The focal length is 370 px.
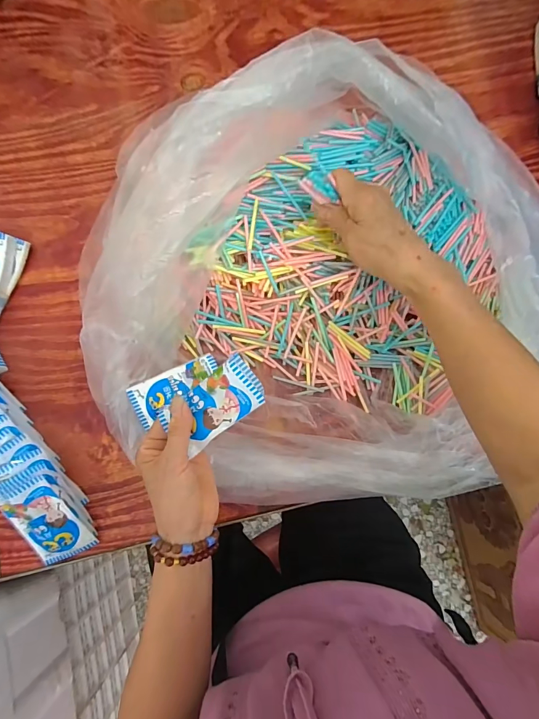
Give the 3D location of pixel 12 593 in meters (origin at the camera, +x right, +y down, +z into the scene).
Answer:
(-0.343, 0.314, 0.447)

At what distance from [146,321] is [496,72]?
1.899 feet

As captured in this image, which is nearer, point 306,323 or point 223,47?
point 306,323

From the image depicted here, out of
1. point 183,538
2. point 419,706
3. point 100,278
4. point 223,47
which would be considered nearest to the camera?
point 419,706

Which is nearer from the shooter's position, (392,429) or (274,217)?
(392,429)

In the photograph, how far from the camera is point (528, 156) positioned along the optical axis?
0.549 meters

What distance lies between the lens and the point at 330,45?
38.5cm

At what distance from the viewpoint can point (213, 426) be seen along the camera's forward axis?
1.051ft

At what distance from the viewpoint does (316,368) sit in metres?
0.440

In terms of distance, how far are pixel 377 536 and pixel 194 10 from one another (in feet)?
2.514

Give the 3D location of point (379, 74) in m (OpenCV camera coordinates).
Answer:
(0.101, -0.256, 0.386)

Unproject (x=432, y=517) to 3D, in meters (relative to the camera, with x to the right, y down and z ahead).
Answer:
(0.450, 0.448, 0.993)

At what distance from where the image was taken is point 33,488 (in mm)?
355

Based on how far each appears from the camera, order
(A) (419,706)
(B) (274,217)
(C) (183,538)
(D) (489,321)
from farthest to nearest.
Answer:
1. (B) (274,217)
2. (D) (489,321)
3. (C) (183,538)
4. (A) (419,706)

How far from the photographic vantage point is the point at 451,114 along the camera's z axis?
407mm

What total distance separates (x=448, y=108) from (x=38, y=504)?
22.49 inches

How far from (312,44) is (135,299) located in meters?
0.284

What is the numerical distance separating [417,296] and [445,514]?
0.879 m

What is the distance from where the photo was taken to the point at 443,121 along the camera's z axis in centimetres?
40.7

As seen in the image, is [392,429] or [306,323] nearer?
[392,429]

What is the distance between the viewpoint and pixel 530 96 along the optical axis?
1.831 feet

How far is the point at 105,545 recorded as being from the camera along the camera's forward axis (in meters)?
0.396

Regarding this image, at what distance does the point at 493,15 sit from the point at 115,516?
83.6cm
